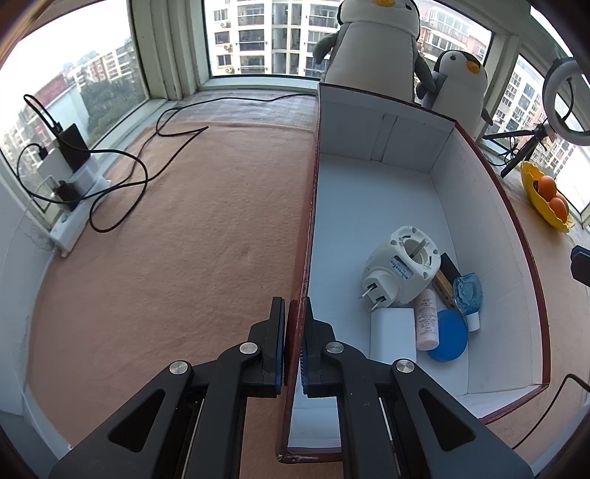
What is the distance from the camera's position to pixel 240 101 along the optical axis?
0.391 m

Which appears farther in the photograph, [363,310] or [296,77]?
[296,77]

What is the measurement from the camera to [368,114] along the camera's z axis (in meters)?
0.233

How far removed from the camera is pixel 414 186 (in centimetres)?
27.1

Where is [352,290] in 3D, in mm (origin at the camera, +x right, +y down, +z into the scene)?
(55, 40, 194)

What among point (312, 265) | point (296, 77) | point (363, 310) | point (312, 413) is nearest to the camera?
point (312, 413)

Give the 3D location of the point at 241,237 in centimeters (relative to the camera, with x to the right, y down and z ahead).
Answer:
(-4.9, -0.8, 22.1)

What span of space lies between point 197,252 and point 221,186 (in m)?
0.090

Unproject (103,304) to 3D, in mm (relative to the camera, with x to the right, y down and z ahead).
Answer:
(-197, 62, 172)

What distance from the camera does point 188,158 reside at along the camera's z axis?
287mm

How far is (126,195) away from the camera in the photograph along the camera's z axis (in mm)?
249

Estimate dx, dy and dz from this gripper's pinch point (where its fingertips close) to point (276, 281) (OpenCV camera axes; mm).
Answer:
(-12, -3, 68)

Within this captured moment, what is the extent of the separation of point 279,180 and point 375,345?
204mm

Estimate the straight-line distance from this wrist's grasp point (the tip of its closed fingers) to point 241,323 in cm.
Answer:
6.9

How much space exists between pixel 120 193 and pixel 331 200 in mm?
289

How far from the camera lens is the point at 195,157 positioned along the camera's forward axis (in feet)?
0.944

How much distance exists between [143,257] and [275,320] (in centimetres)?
18.7

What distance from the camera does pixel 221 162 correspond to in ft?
0.919

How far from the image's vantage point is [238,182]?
0.261 metres

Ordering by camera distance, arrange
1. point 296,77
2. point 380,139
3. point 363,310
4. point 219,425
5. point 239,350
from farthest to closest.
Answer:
1. point 296,77
2. point 380,139
3. point 363,310
4. point 239,350
5. point 219,425

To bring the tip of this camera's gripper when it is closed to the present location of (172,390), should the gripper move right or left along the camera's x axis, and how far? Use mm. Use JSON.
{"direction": "left", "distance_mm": 38}

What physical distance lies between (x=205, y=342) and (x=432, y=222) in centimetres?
27.8

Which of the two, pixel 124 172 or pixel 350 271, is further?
pixel 124 172

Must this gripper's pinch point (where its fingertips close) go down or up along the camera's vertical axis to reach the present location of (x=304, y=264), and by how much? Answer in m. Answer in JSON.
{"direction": "up", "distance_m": 0.026}

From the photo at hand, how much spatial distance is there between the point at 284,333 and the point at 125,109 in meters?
0.531

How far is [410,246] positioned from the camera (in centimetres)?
17.3

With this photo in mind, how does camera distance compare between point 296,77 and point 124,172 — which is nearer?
point 124,172
